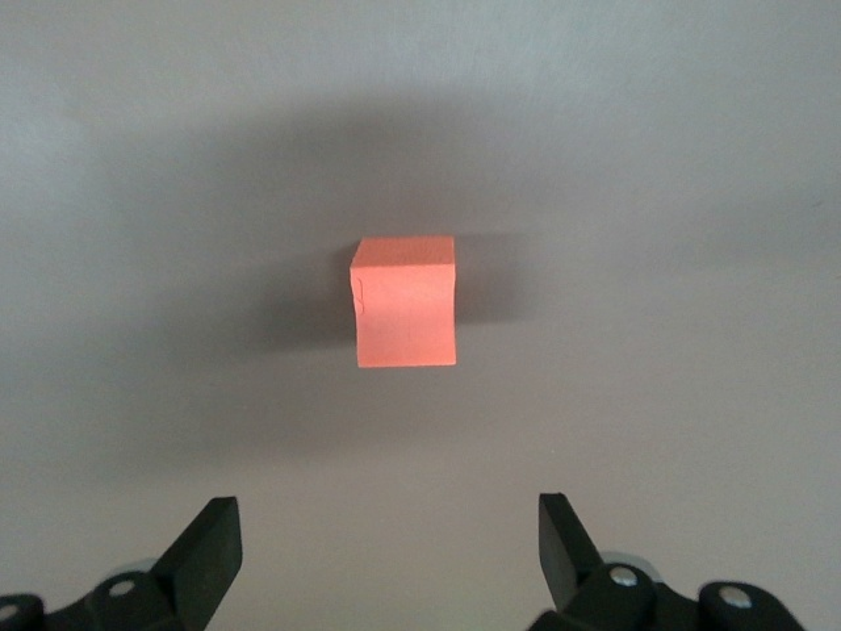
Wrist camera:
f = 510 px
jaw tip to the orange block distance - 15.3 cm.
